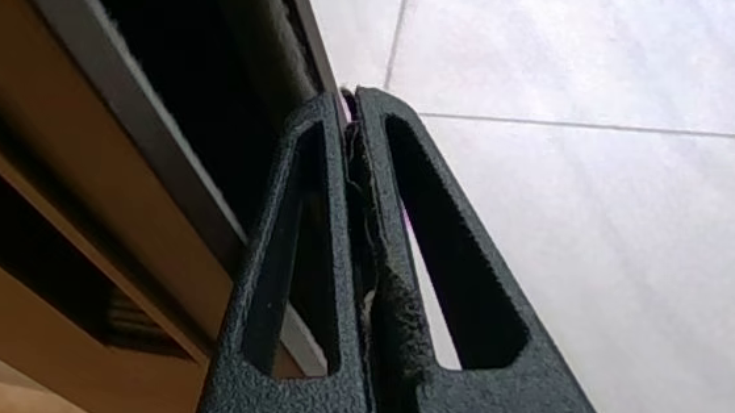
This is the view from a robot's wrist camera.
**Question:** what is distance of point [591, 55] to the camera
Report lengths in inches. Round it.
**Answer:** Approximately 58 in

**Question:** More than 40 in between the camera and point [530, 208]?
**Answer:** Yes

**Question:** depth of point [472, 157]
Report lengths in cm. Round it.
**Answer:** Approximately 144 cm

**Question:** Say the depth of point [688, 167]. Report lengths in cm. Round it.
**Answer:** Approximately 138 cm

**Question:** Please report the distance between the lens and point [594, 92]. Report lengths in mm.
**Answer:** Approximately 1456 mm

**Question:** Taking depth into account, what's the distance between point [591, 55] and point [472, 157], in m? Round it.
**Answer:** Approximately 0.28 m

